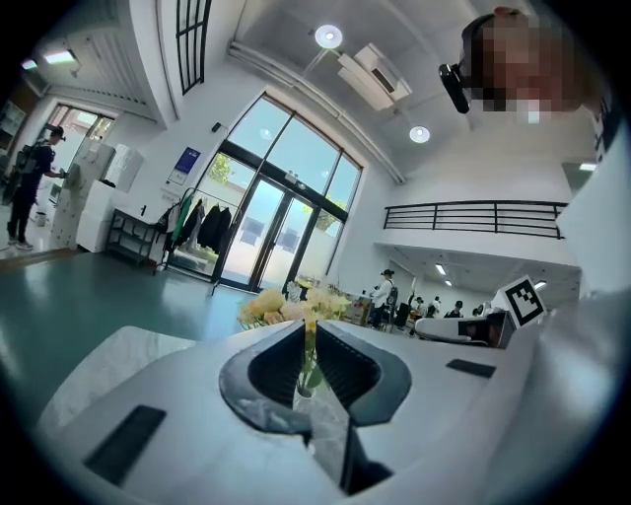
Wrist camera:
distance camera to the point at [417, 162]	4.27 m
camera depth of the point at [344, 132]	3.64 m
the point at [452, 210] depth value	3.09 m
the point at [233, 231] depth value	2.86 m
the point at [421, 127] depth (from camera)	2.68 m
spatial distance the point at [417, 162] to the point at [245, 274]	6.50 m
the point at [435, 248] distance from lens	3.18 m
